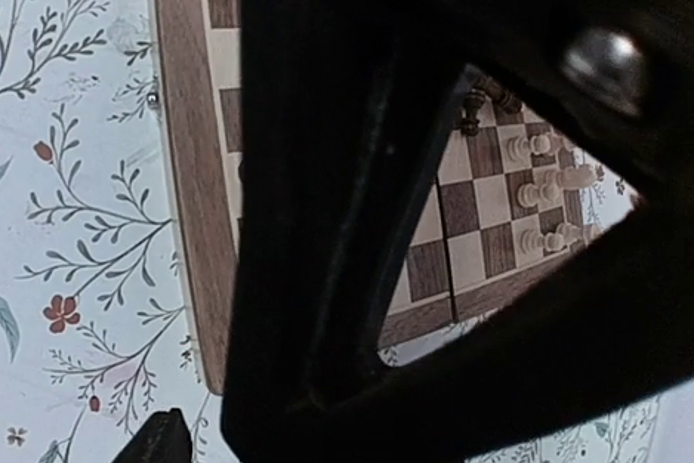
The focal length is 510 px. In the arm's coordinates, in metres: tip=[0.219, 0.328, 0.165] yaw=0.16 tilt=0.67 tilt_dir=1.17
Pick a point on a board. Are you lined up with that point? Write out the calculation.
Board: pixel (468, 267)
Spot straight below the gripper: (159, 317)
Gap right in the picture ≈ 0.173 m
Gap up in the picture ≈ 0.017 m
Picture right, in the arm's axes = (cos(yaw), sin(yaw)) = (cos(0.16), sin(0.16)) = (0.987, 0.159)
Picture up, in the arm's axes = (-sin(yaw), cos(yaw)) = (-0.159, 0.987)
Move = gap right × picture right + gap up × picture up = 0.173 × (0.987, 0.159) + 0.017 × (-0.159, 0.987) = (0.168, 0.044) m
New position = tip + move = (0.219, 0.328) + (0.168, 0.044) = (0.387, 0.372) m
Length of the move = √(0.168² + 0.044²) = 0.174 m
Lined up (within 0.02 m)? 0.174 ≥ 0.02, so no
